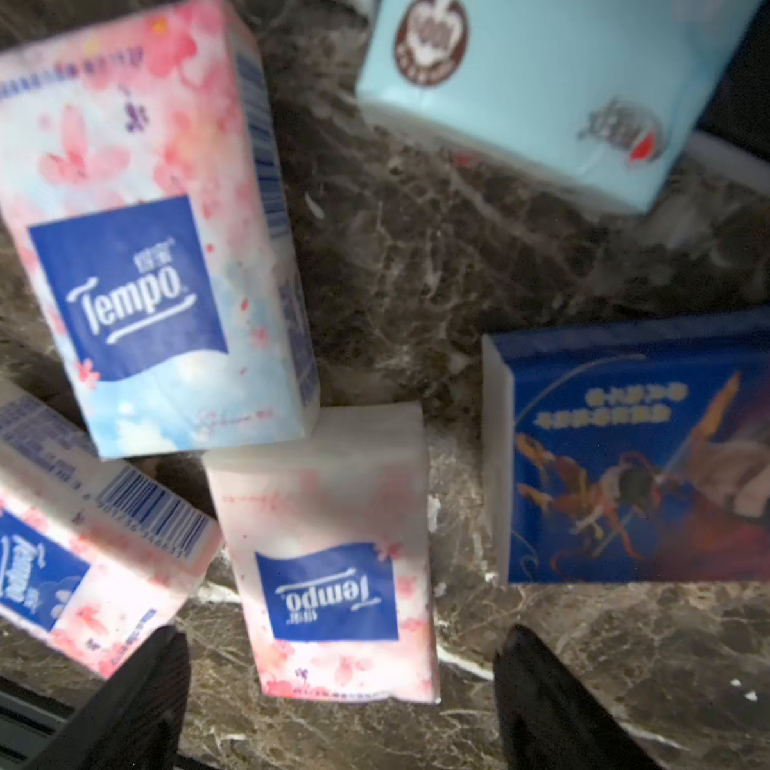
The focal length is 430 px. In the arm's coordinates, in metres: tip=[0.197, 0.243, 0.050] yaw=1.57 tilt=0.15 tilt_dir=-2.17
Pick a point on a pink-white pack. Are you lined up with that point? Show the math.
Pink-white pack: pixel (325, 553)
Going straight down, the gripper lands at: (344, 592)
Offset right in the picture ~ -0.004 m
Offset up in the picture ~ 0.011 m
Picture right, in the arm's axes = (cos(yaw), sin(yaw)) = (cos(1.57), sin(1.57)) = (0.001, 1.000)
Picture up, in the arm's axes = (-sin(yaw), cos(yaw)) = (-1.000, 0.001)
Move = offset right * picture right + offset up * picture up = -0.004 * (0.001, 1.000) + 0.011 * (-1.000, 0.001) = (-0.011, -0.004) m
New position = tip + move = (0.197, 0.243) + (-0.011, -0.004) = (0.186, 0.239) m
Distance to move = sqrt((-0.011)**2 + (-0.004)**2) = 0.012 m
Lined up (within 0.02 m)? 0.012 < 0.02, so yes
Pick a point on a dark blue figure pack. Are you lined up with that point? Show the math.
Dark blue figure pack: pixel (712, 452)
Going straight down, the gripper lands at: (344, 592)
Offset right in the picture ~ 0.071 m
Offset up in the picture ~ 0.043 m
Picture right, in the arm's axes = (cos(yaw), sin(yaw)) = (cos(1.57), sin(1.57)) = (0.001, 1.000)
Picture up, in the arm's axes = (-sin(yaw), cos(yaw)) = (-1.000, 0.001)
Move = offset right * picture right + offset up * picture up = 0.071 * (0.001, 1.000) + 0.043 * (-1.000, 0.001) = (-0.043, 0.071) m
New position = tip + move = (0.197, 0.243) + (-0.043, 0.071) = (0.154, 0.314) m
Distance to move = sqrt((-0.043)**2 + 0.071**2) = 0.083 m
Lined up (within 0.02 m)? 0.083 >= 0.02, so no
